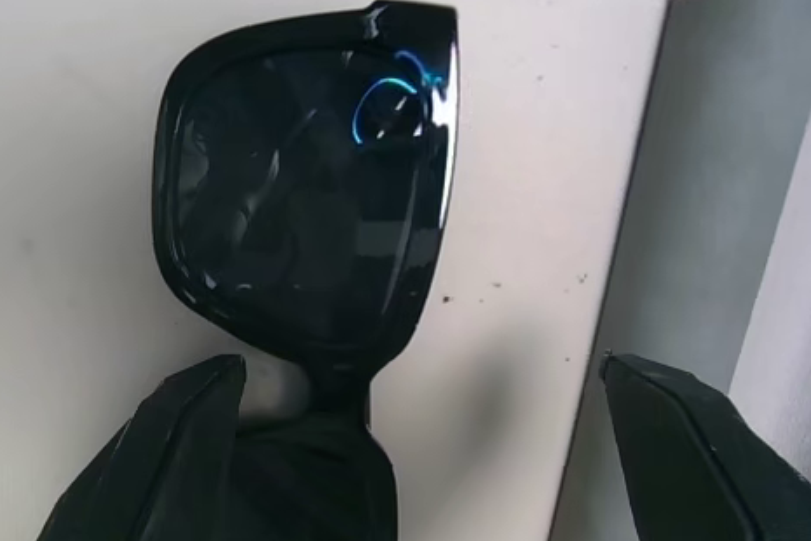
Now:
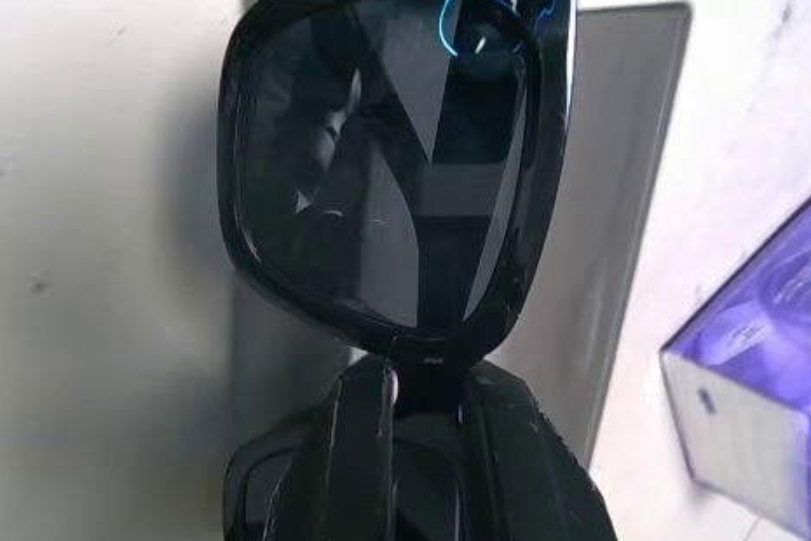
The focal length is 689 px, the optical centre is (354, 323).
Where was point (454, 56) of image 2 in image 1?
moved
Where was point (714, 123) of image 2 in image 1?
out of view
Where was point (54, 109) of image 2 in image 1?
[499, 142]
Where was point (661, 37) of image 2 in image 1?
out of view
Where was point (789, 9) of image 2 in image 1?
out of view
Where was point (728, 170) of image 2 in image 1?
out of view
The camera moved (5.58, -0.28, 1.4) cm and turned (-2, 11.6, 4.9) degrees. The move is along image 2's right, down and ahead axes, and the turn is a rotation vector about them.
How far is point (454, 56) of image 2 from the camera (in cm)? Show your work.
In image 1: it moved, so can't triangulate
Estimated depth ≈ 10.2 cm
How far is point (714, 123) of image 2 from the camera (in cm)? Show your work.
In image 1: out of view, so can't triangulate
Estimated depth ≈ 25.1 cm
